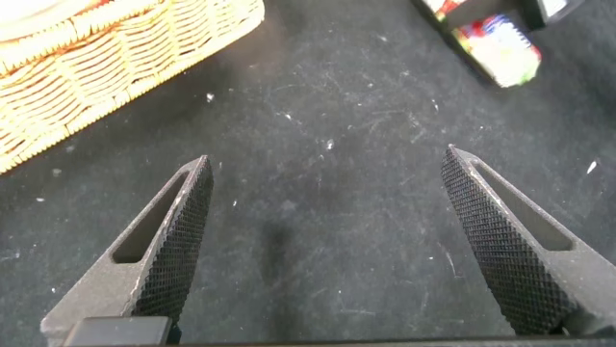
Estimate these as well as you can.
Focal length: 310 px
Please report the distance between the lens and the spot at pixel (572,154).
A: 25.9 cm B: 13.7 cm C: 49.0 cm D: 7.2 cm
A: 25.9 cm
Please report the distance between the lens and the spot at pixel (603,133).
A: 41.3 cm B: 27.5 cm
B: 27.5 cm
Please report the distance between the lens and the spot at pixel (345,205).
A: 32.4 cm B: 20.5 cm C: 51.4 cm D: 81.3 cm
B: 20.5 cm
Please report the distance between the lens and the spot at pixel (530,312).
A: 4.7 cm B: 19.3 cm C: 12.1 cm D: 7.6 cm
D: 7.6 cm
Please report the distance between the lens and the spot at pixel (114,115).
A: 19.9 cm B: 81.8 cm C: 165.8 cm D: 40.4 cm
A: 19.9 cm
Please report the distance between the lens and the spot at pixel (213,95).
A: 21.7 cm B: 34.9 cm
A: 21.7 cm
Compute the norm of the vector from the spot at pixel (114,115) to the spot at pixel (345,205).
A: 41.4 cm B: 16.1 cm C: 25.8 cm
B: 16.1 cm
